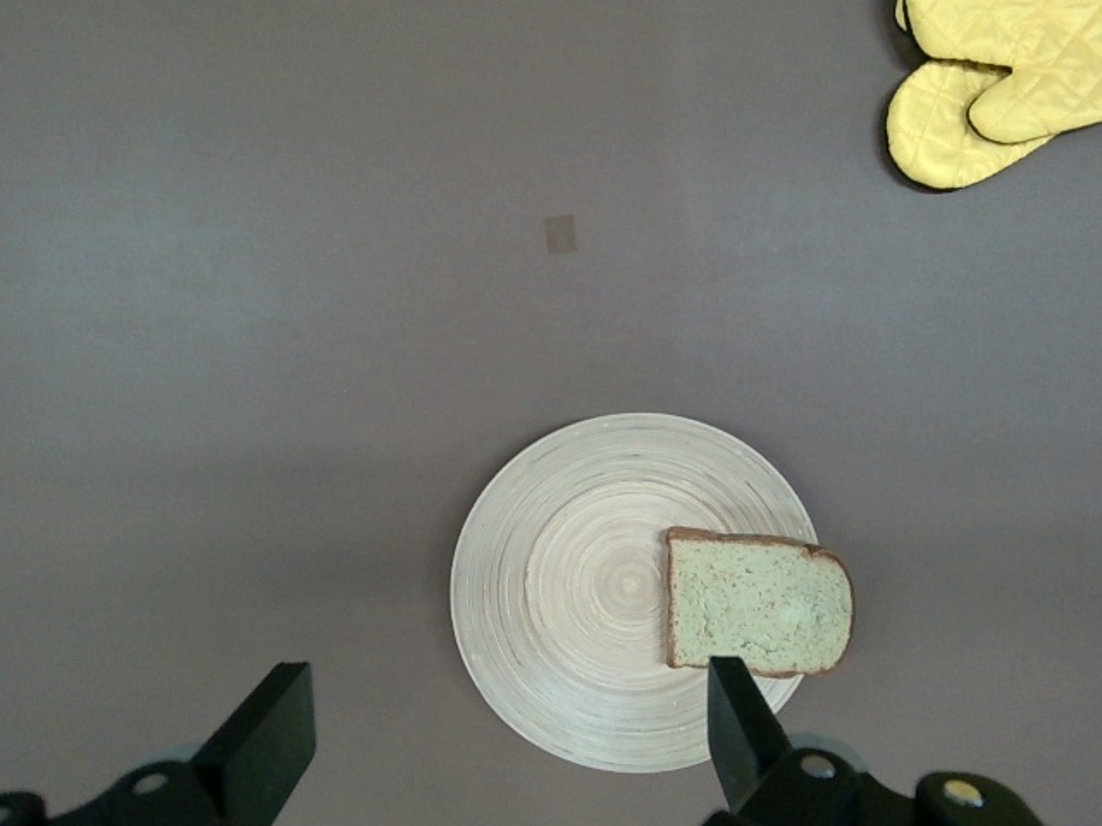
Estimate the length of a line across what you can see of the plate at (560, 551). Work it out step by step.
Real size ≈ 29.9 cm
Opposite edges: (534, 744), (694, 422)
Size in the image = √((694 - 534)² + (744 - 422)²) = 360 px
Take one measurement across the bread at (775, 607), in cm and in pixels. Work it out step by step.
Real size ≈ 13.9 cm
Opposite edges: (669, 596), (852, 615)
Size in the image = √((852 - 669)² + (615 - 596)²) = 184 px
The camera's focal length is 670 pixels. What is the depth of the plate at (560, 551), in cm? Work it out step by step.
Distance = focal length × real size / size in the image = 670 × 29.9 / 360 = 55.6 cm
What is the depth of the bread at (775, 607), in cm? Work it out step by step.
Distance = focal length × real size / size in the image = 670 × 13.9 / 184 = 50.6 cm
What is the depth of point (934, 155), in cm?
52.2
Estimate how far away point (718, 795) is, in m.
0.599
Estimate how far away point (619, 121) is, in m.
0.533
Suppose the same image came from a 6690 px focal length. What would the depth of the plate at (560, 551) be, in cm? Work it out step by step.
Distance = focal length × real size / size in the image = 6690 × 29.9 / 360 = 555.6 cm
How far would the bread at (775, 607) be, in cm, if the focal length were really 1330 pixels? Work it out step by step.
Distance = focal length × real size / size in the image = 1330 × 13.9 / 184 = 100.5 cm
